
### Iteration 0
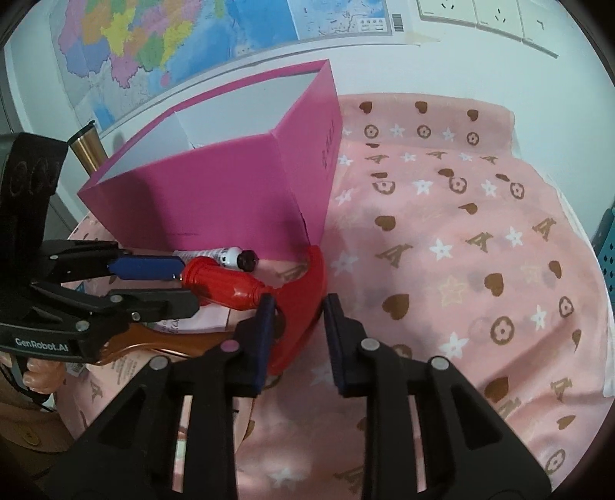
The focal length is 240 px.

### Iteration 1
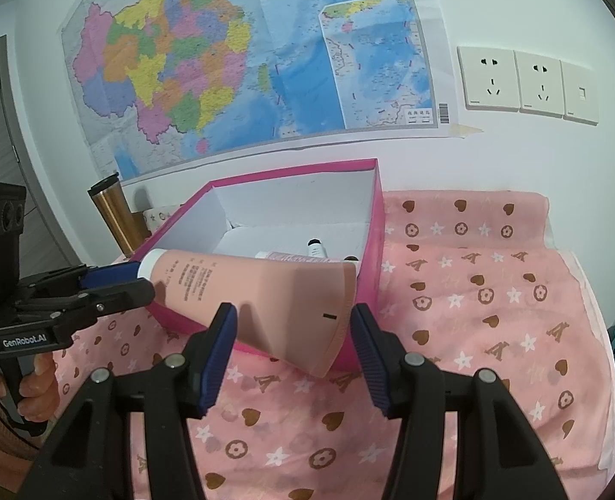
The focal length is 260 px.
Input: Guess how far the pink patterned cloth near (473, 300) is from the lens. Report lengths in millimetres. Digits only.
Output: 242
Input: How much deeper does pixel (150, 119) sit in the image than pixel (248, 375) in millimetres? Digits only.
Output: 190
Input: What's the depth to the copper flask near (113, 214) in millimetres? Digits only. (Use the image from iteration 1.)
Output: 465
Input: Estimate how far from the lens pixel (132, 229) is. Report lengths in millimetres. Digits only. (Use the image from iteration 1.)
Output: 515
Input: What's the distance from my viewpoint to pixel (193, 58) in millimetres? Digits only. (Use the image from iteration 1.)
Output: 328
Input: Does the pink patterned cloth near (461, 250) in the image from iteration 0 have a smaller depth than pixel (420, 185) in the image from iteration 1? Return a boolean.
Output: true
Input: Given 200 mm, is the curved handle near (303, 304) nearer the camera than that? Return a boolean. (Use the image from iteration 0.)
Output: true
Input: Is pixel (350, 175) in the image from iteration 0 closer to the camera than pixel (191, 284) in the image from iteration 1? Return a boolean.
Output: false
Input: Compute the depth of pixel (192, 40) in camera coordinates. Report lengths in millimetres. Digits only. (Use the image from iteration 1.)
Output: 305
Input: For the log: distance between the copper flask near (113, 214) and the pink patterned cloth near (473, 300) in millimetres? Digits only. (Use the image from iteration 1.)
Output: 663
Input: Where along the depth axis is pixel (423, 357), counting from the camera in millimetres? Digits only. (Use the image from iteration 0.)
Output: 109
